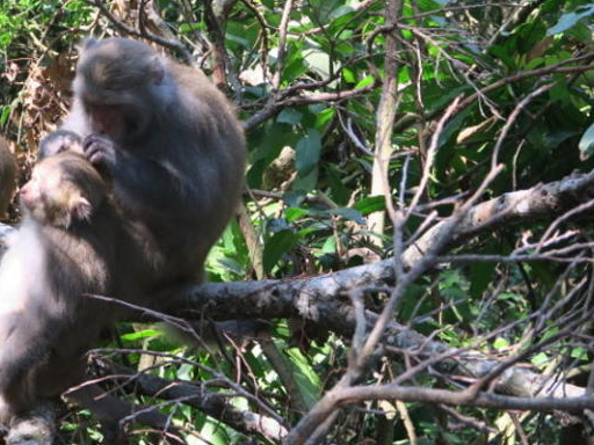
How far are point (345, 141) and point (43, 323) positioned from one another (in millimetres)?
2276

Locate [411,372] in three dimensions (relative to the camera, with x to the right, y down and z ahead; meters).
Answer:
(0.18, 0.24, 1.75)

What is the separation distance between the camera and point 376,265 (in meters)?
3.77

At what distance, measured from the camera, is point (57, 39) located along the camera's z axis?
719cm

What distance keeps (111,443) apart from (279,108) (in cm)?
165

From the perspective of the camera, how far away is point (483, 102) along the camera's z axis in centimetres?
478

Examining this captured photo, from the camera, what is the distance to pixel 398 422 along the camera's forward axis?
5683 mm

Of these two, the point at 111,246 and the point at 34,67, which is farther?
the point at 34,67

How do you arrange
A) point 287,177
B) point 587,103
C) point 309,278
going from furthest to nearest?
1. point 287,177
2. point 587,103
3. point 309,278

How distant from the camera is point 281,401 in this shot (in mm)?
4947

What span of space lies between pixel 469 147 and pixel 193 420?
69.5 inches

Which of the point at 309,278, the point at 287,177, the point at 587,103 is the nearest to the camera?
the point at 309,278

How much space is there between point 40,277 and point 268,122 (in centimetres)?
148

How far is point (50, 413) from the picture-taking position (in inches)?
155

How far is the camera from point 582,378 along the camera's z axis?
650 cm

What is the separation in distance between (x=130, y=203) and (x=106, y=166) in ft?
0.60

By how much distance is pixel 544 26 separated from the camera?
503 cm

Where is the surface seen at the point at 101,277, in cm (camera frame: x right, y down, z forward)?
(-74, 21, 409)

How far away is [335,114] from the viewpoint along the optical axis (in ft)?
17.4

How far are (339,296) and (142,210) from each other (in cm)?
105

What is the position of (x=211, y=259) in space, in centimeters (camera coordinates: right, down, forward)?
(-40, 17, 509)

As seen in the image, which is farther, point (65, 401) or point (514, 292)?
point (514, 292)

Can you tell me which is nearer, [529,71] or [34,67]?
[529,71]
